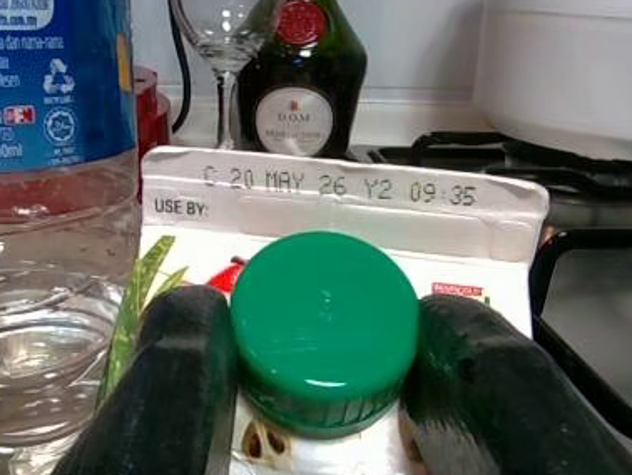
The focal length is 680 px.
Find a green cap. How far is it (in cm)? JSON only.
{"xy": [325, 313], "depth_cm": 9.8}
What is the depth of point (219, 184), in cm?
12.6
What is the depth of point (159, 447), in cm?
6.3
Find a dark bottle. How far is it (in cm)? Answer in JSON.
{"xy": [300, 89], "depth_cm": 45.5}
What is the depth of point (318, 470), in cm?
10.3
